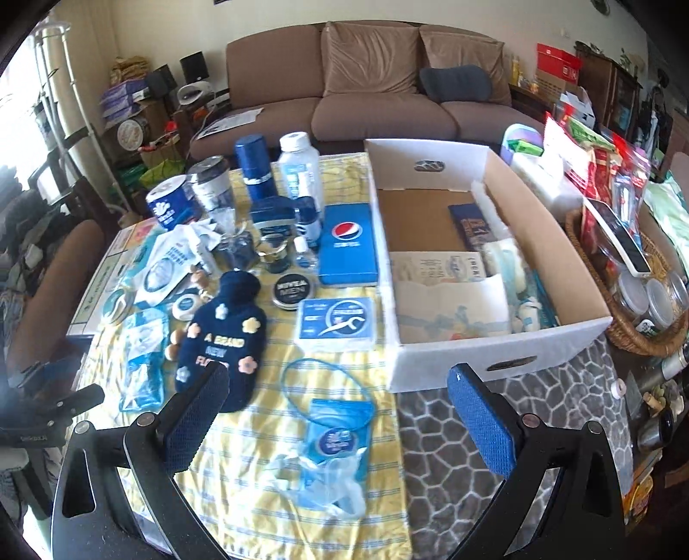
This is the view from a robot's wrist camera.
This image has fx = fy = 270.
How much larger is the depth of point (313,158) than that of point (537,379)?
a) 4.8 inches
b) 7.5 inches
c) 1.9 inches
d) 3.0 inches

a

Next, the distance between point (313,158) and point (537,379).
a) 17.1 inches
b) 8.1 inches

a

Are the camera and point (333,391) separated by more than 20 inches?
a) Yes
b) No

b

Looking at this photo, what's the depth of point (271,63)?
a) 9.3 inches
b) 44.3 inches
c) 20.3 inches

b

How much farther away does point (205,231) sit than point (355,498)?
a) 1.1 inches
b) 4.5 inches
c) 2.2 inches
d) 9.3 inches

d

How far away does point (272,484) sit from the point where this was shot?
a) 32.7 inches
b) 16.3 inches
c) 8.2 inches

c

